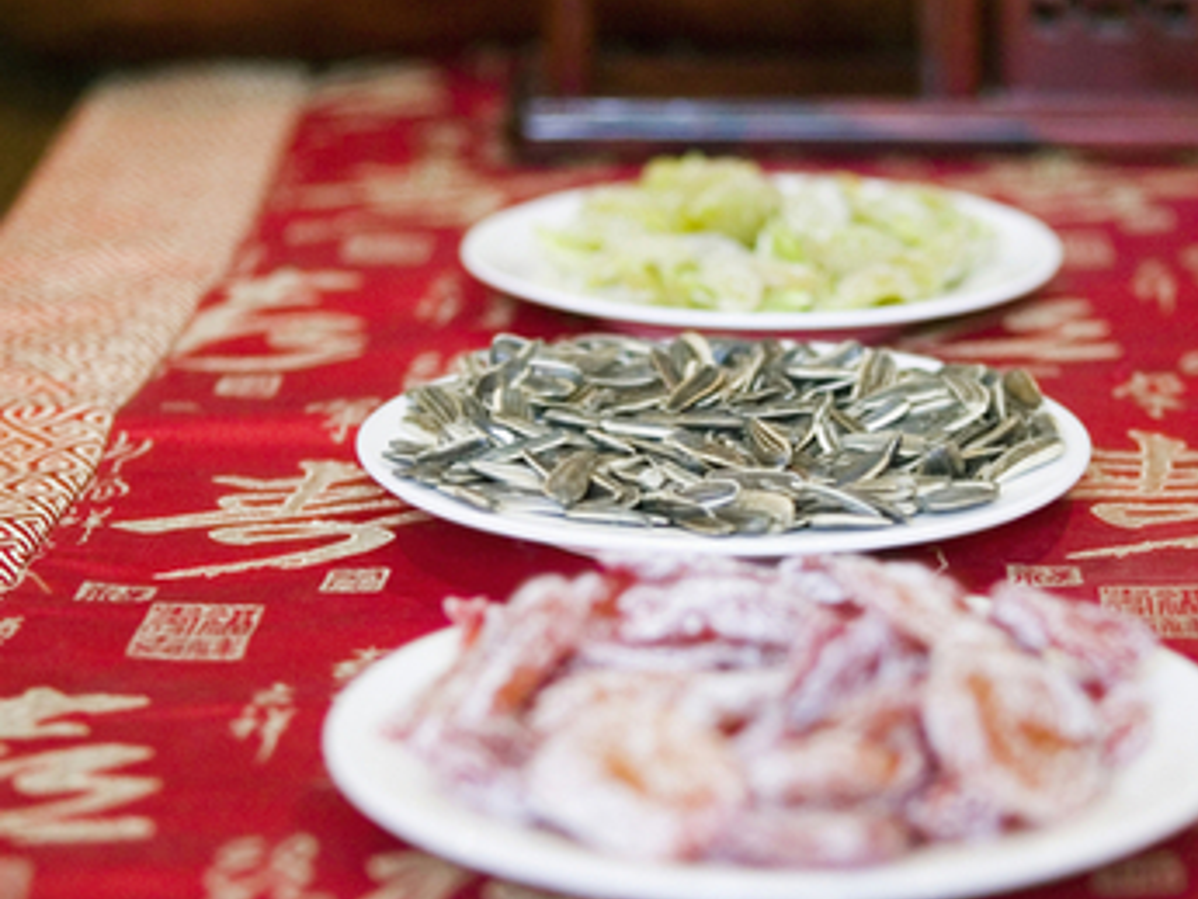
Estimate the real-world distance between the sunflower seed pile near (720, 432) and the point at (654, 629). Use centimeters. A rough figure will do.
15
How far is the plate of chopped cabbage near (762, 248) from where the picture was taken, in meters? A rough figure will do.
1.21
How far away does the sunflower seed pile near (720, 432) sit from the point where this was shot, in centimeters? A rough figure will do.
102
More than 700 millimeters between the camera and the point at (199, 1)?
yes
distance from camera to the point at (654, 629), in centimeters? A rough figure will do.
88
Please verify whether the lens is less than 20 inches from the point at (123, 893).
no
